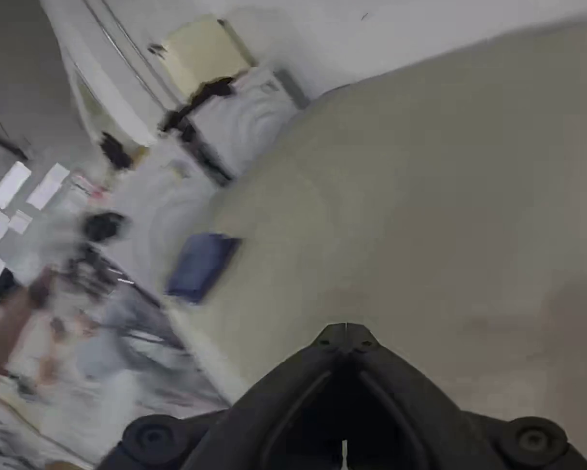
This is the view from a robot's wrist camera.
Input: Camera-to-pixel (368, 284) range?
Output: 320 millimetres from the camera.
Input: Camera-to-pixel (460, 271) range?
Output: 247 millimetres from the camera.
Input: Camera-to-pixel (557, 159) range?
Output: 220 millimetres from the camera.
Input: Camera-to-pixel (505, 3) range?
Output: 490 millimetres from the camera.
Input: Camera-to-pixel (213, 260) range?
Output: 590 millimetres from the camera.
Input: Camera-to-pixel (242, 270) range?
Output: 541 millimetres from the camera.
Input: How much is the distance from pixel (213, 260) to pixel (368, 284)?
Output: About 378 millimetres apart.
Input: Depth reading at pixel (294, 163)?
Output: I'd estimate 772 millimetres.
